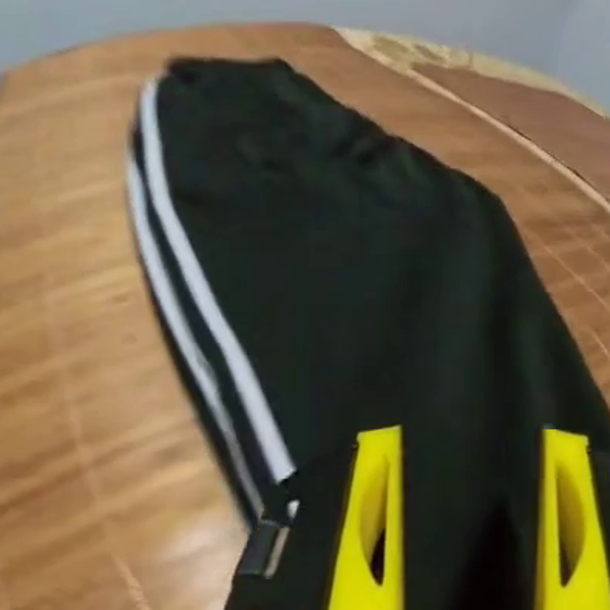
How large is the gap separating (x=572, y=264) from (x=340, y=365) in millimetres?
312

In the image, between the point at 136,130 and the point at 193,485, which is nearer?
the point at 193,485

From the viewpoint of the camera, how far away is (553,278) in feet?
1.259

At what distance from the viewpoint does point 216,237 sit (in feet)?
1.096

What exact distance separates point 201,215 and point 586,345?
1.089 ft

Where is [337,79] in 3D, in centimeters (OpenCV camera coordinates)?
(3.1, -40.8, 77.1)

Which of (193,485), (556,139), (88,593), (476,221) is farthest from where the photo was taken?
(556,139)

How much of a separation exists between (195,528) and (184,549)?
12mm

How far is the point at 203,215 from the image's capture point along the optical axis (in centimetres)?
35.3

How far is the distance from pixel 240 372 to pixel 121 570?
119 mm

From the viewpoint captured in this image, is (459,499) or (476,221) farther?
(476,221)

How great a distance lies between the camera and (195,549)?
19.3 centimetres

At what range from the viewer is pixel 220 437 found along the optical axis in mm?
233

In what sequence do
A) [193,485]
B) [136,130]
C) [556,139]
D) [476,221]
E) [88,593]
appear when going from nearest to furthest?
[88,593], [193,485], [476,221], [136,130], [556,139]

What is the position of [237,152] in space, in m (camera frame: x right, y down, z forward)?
(-0.071, -0.148, 0.432)

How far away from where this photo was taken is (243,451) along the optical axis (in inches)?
8.30

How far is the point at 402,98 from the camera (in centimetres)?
73.4

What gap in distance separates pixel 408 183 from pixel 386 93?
0.413 meters

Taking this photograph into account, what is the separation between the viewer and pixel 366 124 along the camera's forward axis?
1.704 feet

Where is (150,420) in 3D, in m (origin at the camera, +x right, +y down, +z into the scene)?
(-0.092, 0.060, 0.247)

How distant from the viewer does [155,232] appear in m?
0.348

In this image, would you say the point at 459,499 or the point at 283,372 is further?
the point at 283,372

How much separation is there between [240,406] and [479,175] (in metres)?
0.449
